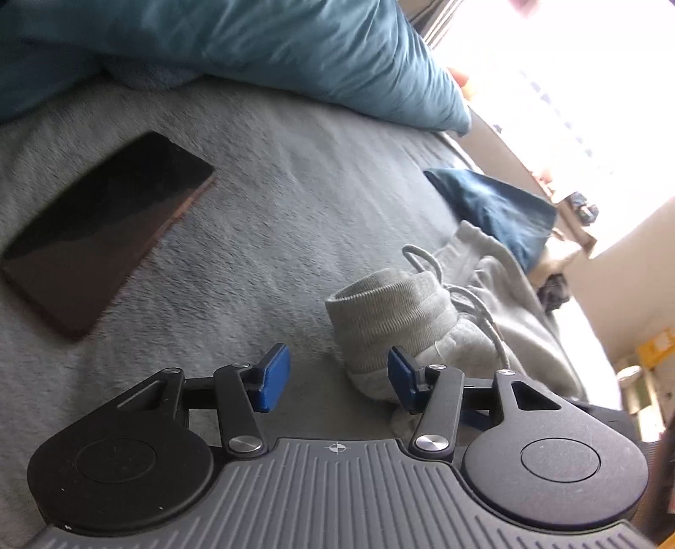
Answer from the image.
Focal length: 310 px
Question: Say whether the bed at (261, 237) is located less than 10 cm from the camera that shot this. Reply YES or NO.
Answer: NO

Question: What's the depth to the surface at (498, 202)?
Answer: 52.5 cm

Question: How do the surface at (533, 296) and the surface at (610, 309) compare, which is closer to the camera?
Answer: the surface at (533, 296)

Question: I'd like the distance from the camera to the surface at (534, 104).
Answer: 164.2 cm

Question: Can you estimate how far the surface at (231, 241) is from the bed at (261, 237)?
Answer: 2.3 cm

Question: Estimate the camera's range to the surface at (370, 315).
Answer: 16.8 cm

